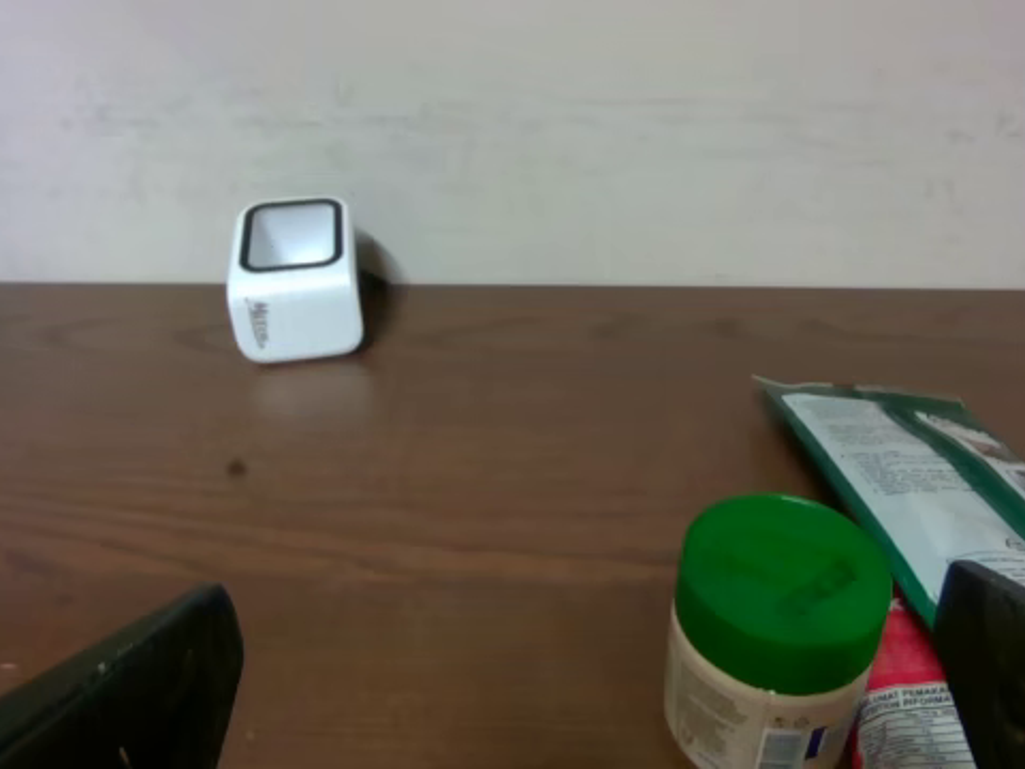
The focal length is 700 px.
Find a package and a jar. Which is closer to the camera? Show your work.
Package: at (955, 503), depth ~ 29.5 cm
Jar: at (784, 579), depth ~ 21.1 cm
Comparison: 21.1 < 29.5
Answer: jar
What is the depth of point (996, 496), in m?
0.302
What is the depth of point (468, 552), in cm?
33.9
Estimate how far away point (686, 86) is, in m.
0.522
